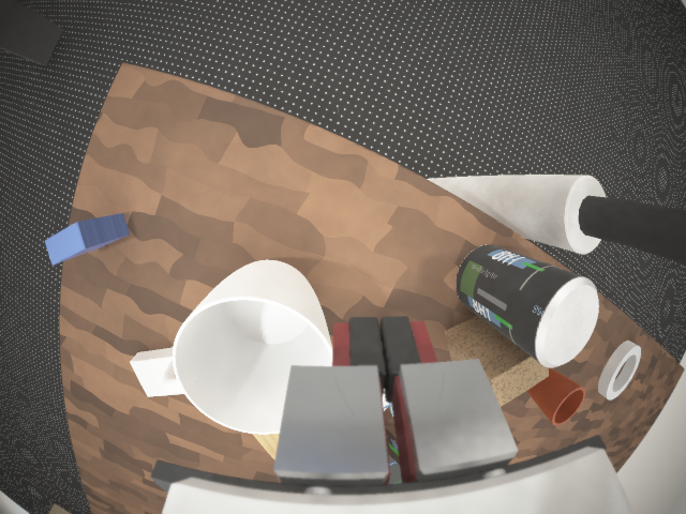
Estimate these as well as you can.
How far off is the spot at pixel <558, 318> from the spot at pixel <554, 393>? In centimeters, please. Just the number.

17.7

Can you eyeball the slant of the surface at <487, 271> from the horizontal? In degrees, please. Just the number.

90

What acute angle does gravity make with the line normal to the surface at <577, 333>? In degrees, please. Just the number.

0

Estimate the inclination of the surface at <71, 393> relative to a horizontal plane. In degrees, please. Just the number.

0

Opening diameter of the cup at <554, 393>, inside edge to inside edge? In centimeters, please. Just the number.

4.6

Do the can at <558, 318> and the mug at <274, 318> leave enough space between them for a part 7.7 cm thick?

Yes

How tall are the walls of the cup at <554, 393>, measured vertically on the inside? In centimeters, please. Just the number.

7.7

